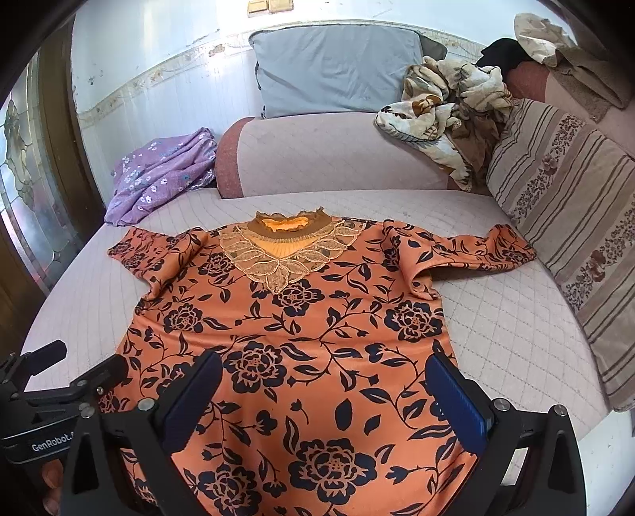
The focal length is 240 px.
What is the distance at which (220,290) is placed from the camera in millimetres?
363

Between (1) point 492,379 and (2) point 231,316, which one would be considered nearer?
(1) point 492,379

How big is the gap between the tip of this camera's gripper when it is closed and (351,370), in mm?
144

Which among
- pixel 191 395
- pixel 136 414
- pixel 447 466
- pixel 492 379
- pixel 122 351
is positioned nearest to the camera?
pixel 136 414

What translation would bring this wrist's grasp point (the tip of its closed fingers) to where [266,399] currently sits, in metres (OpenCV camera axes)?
(-0.058, 0.090, 0.100)

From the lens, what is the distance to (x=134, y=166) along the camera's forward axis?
2.080 feet

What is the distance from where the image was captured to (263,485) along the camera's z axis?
0.537 ft

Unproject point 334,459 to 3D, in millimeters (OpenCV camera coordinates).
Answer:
(12, 169, 182)

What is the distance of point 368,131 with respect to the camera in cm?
59.0

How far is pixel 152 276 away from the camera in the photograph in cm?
33.3

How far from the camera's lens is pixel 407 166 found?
60.9cm

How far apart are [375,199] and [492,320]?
0.409 meters

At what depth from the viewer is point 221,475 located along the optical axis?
16.7 cm

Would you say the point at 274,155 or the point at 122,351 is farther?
the point at 274,155

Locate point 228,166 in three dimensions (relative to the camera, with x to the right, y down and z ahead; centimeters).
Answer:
(-27.5, -33.5, 63.2)

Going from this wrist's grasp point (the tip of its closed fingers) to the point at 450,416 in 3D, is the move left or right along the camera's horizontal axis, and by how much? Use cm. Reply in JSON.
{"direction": "right", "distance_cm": 5.2}

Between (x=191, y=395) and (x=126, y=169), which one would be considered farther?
(x=126, y=169)

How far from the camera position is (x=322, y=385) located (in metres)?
0.242

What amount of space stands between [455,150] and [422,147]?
11.5 cm

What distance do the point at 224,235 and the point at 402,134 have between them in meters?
0.525

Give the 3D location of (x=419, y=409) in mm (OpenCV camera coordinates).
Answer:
(101, 133, 209)

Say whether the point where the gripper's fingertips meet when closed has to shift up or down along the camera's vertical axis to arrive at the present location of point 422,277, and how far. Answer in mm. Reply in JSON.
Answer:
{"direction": "up", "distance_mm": 39}

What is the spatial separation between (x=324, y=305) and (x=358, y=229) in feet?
0.646

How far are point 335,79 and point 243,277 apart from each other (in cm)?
68.1

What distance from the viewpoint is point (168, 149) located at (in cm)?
69.5

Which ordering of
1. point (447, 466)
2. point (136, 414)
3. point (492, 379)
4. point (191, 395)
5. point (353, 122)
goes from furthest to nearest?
point (353, 122) → point (492, 379) → point (447, 466) → point (191, 395) → point (136, 414)

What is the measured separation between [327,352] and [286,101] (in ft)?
2.468
